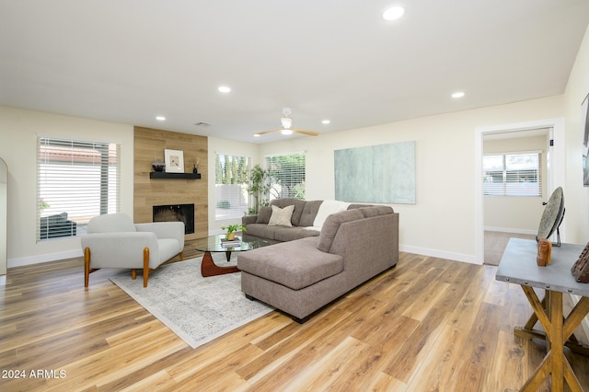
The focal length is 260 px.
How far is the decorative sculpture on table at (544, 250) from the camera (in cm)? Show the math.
Endpoints: (545, 238), (543, 266)
True size ≈ 16.3 cm
Size in the image = √((545 − 543)² + (266 − 238)²) = 28 px
Distance from the camera = focal length × true size ÷ size in the image = 260 × 16.3 ÷ 28 = 151.4 cm
